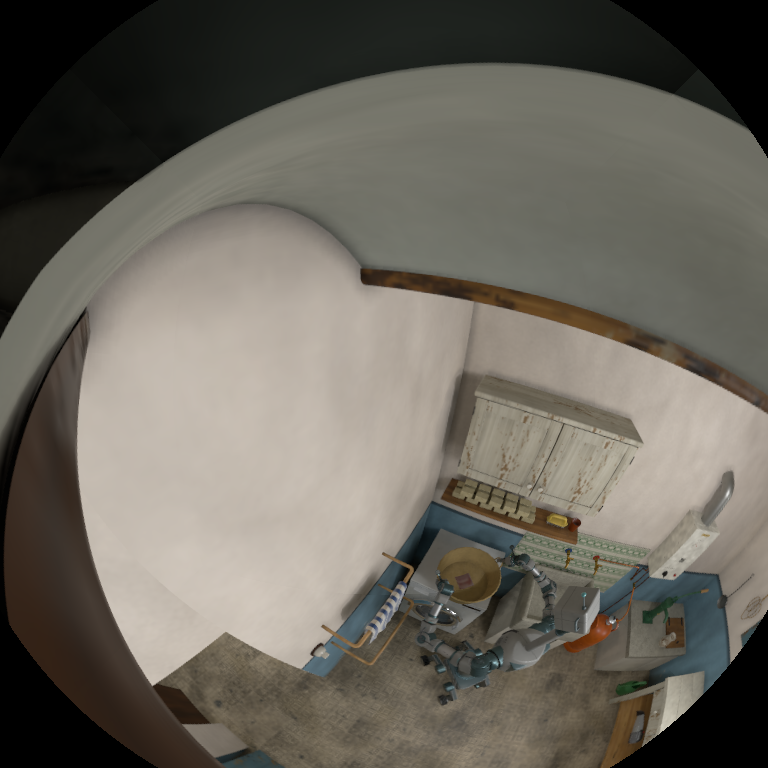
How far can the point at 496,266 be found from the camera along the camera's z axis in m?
0.320

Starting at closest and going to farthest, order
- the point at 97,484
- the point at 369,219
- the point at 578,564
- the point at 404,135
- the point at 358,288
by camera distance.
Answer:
the point at 404,135
the point at 97,484
the point at 369,219
the point at 358,288
the point at 578,564

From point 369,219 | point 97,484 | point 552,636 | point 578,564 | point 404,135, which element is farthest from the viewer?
point 578,564

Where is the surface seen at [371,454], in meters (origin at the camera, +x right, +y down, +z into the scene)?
(-0.035, 0.197, 0.733)

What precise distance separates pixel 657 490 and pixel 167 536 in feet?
7.333

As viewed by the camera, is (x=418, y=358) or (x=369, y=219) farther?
(x=418, y=358)

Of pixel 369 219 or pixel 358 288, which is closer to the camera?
pixel 369 219

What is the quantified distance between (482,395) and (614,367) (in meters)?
0.761

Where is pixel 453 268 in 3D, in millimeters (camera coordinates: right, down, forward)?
(104, -174, 369)

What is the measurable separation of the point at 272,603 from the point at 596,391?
1635mm

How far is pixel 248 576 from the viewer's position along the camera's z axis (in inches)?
15.45

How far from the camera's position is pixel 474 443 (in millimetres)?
1325

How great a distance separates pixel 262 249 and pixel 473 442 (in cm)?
130.2

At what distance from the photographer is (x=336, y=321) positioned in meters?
0.454

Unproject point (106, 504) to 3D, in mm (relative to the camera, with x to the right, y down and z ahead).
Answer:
(-312, 135, 162)

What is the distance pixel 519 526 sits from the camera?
1374 mm

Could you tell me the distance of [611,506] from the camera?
1.194 metres

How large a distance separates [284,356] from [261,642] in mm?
813

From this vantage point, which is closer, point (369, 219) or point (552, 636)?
point (369, 219)

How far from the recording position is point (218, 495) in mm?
316

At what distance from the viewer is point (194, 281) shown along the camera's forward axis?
8.77 inches

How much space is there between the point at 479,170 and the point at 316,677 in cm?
286.3

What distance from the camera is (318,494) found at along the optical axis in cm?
54.9
